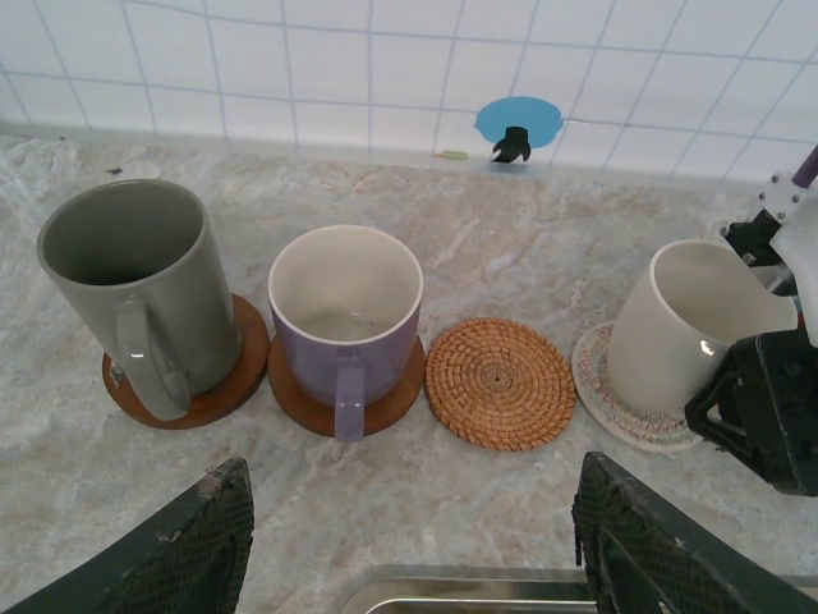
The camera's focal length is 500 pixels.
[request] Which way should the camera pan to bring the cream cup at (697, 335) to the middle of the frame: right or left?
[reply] Right
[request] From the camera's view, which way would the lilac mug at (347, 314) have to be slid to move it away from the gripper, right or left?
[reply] Left
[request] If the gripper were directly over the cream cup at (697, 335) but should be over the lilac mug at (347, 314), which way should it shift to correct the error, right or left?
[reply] Left
